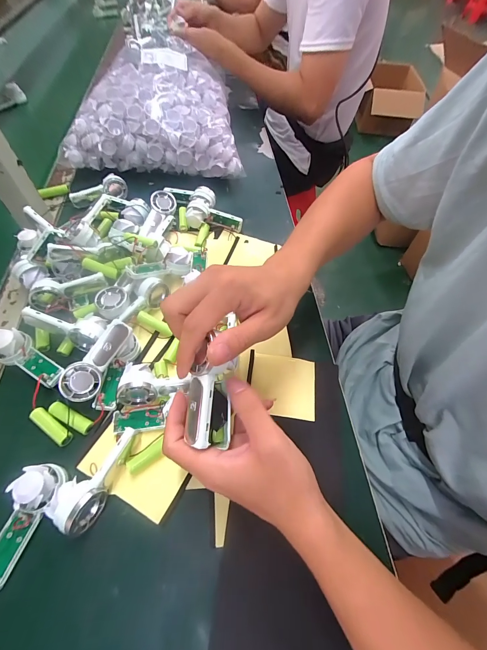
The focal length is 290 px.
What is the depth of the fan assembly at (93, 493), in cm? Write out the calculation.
Edge pixels: (44, 511), (135, 431)
True span ≈ 11.4 cm
Span in pixels = √((135 − 44)² + (511 − 431)²) = 121 px
Distance from the camera = focal length × true span / span in pixels = 290 × 11.4 / 121 = 27.3 cm
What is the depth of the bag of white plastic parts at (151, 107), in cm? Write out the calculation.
Edge pixels: (59, 161), (240, 161)
True span ≈ 35.3 cm
Span in pixels = 240 − 59 = 181 px
Distance from the camera = focal length × true span / span in pixels = 290 × 35.3 / 181 = 56.6 cm
